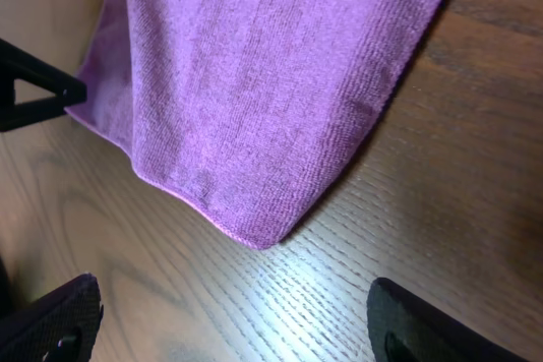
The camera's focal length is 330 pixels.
by how far is the purple cloth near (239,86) above or below the gripper axis in the wrist cam image
Give it in cm. Roughly is fine. Tell me briefly.

The purple cloth is 4 centimetres up.

What forward advance puts the fingertips level with the purple cloth (cm)? Roughly is fine. Tell me briefly.

Around 13 centimetres forward.

